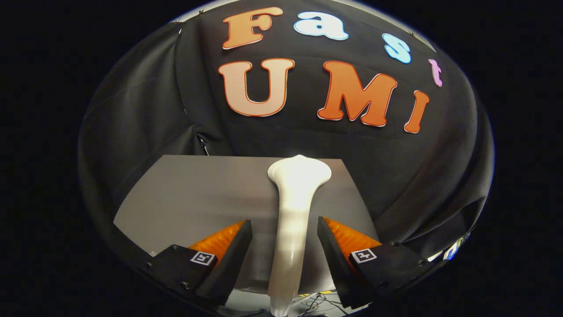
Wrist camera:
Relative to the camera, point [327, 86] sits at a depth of 0.501 m.
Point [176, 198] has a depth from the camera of 0.224 m.
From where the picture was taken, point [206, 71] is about 0.484 m away.
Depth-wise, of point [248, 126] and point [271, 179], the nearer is point [271, 179].
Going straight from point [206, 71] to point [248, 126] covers 0.423 m.
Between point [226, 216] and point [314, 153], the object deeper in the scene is point [314, 153].
